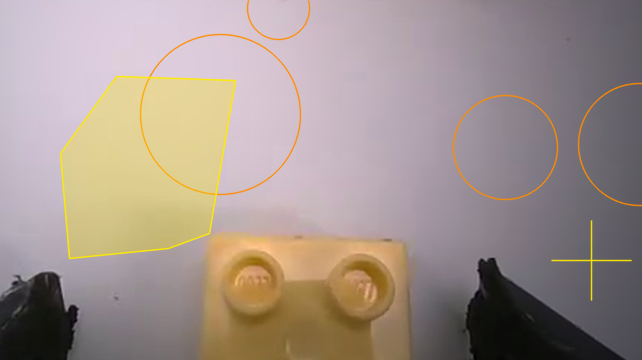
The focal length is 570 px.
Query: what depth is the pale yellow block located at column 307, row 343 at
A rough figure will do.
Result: 3 in.
